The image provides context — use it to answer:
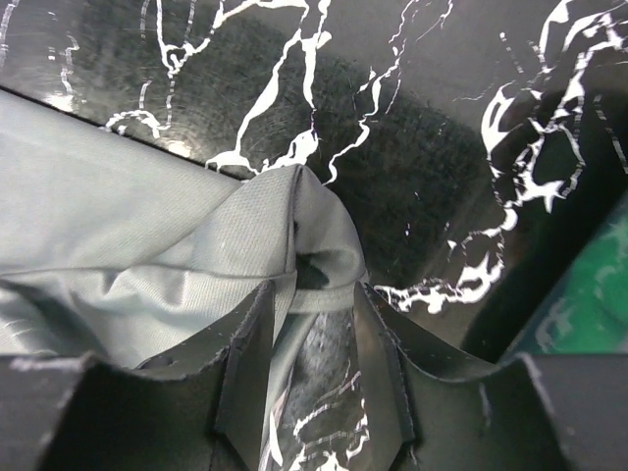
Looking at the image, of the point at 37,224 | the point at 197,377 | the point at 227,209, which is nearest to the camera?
the point at 197,377

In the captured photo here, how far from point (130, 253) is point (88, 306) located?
0.037 m

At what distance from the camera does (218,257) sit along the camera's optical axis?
0.160 meters

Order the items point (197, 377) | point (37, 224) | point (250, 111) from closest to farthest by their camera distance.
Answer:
1. point (197, 377)
2. point (250, 111)
3. point (37, 224)

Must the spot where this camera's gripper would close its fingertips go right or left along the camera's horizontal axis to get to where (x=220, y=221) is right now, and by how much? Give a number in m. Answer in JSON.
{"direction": "left", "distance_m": 0.039}

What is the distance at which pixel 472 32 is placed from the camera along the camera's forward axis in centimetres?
16.4

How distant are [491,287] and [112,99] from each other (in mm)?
207

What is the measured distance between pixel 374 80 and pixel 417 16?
32 millimetres

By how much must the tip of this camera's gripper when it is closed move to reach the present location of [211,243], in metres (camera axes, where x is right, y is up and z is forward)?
(-0.043, 0.018, 0.013)

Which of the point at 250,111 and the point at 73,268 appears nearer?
the point at 250,111

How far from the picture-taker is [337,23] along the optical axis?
0.168 metres

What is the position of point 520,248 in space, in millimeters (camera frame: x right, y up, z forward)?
(97, -4, 183)

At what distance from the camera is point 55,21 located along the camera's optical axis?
178 mm

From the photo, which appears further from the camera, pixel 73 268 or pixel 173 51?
pixel 73 268

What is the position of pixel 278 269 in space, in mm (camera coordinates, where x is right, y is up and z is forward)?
(-16, -12, 156)

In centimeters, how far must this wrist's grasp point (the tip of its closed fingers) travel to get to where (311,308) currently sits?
3.0

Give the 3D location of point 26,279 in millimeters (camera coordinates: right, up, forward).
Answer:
(-157, -21, 204)

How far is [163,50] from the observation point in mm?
177

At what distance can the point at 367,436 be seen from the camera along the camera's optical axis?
8.49 inches

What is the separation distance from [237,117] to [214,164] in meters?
0.025

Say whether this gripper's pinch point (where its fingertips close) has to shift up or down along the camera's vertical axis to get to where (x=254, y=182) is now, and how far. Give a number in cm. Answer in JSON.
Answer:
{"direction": "up", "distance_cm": 4.3}

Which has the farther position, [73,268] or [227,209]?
[73,268]

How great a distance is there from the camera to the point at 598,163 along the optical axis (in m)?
0.171

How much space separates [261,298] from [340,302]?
6.0 centimetres

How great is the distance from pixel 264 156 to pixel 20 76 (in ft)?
0.414

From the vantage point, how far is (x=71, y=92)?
0.608 feet

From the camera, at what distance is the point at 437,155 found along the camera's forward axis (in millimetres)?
177
